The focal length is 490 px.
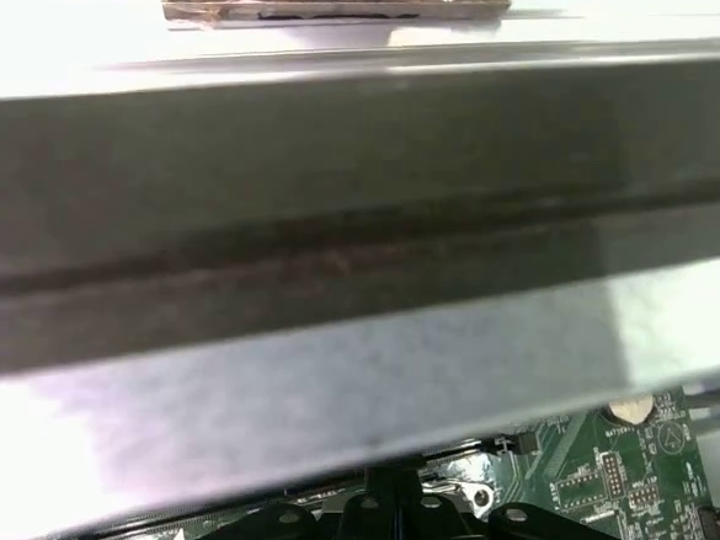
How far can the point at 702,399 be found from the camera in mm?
214

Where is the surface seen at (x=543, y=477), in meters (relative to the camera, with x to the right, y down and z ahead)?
(0.068, 0.077, 0.177)

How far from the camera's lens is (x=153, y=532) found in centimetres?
14.9

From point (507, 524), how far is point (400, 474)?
0.034m

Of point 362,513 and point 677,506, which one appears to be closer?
point 362,513

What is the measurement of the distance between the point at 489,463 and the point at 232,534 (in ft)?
0.355

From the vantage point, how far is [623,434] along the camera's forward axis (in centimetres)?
18.7

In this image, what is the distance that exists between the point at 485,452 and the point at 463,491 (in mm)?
16

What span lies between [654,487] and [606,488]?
0.070 feet

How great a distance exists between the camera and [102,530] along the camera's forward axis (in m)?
0.147

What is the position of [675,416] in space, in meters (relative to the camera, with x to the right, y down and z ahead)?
(0.127, 0.059, 0.193)

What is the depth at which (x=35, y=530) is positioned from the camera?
0.100 m

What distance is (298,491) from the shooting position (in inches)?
6.31

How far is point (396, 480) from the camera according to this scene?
0.401 feet

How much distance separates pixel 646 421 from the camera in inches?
7.47

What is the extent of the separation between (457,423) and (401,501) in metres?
0.023

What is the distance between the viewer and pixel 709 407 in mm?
215

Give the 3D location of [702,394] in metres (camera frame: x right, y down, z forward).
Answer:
(0.153, 0.055, 0.214)

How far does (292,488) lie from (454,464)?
0.057 meters
